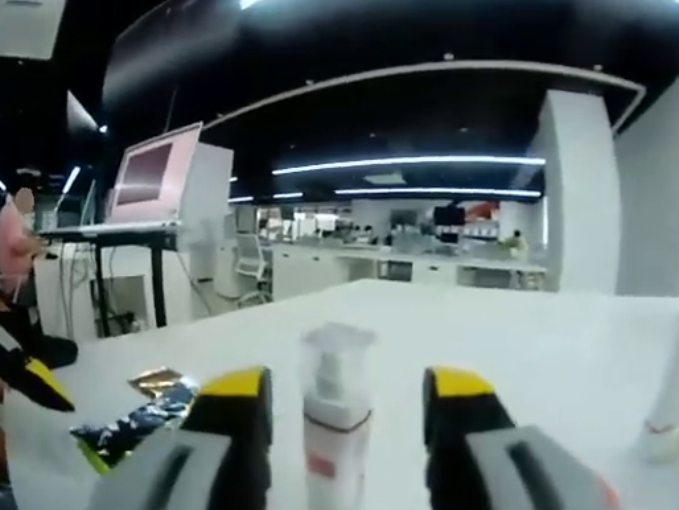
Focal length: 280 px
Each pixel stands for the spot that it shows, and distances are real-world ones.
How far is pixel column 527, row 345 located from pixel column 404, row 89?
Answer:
323.7 cm
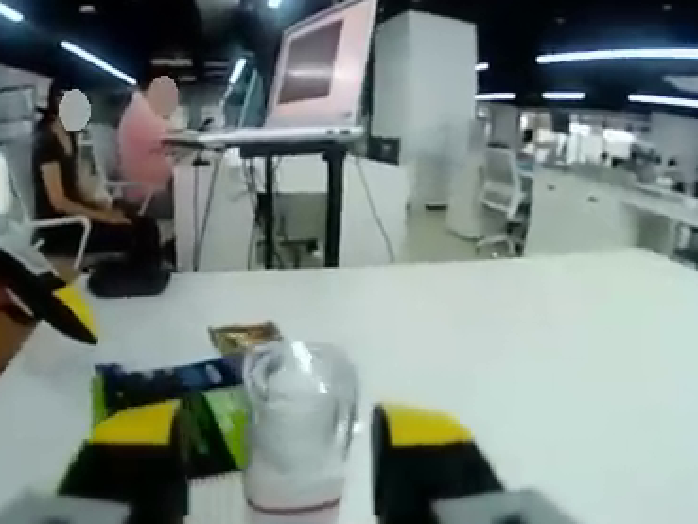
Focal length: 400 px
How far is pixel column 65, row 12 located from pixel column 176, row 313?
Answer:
492.8 cm
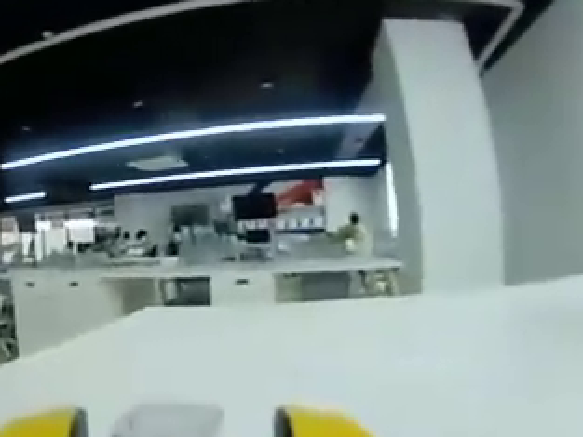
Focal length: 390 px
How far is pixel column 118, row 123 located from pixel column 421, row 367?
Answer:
473.4 cm
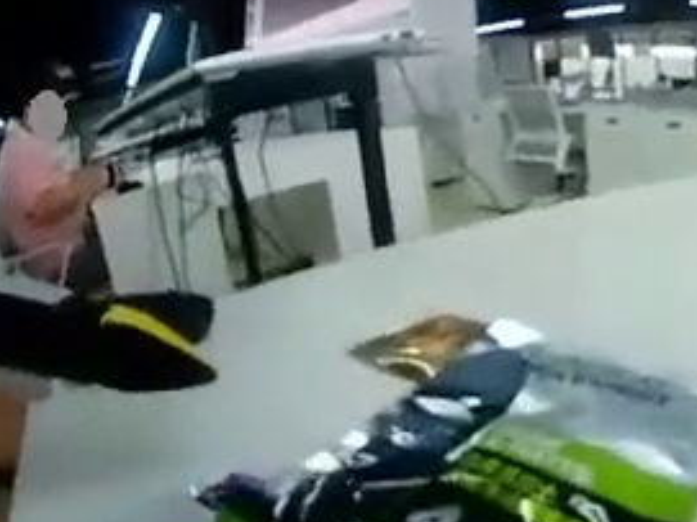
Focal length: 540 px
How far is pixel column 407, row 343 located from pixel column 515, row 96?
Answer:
354.4 cm
